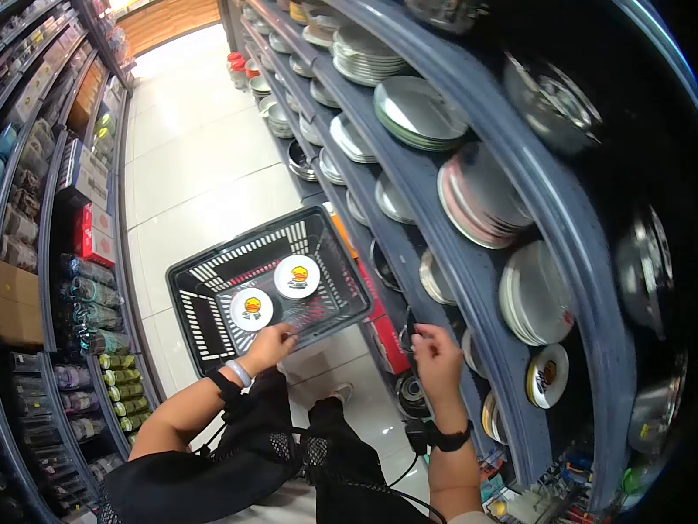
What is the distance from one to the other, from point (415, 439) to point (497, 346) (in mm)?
222

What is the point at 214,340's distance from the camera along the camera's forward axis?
26.43 inches

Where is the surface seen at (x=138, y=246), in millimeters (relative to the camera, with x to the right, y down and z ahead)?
(-1315, -80, 1307)

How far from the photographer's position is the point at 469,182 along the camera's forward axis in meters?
0.387

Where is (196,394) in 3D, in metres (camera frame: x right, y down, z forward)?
(-0.217, 0.201, 0.313)

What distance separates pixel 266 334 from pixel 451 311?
0.465m

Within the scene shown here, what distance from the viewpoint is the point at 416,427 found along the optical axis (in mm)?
346

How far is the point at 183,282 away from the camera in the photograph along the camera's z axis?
3.094 feet

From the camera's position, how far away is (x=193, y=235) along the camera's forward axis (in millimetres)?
2000

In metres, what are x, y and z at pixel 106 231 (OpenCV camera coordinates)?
(-1.344, -0.145, 1.036)

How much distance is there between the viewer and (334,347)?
125.8cm

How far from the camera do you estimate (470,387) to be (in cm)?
64.3

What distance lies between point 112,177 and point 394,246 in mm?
1829

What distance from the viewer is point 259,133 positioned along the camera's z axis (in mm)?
2089

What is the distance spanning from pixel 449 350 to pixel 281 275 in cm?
54.3

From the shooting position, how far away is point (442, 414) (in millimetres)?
318
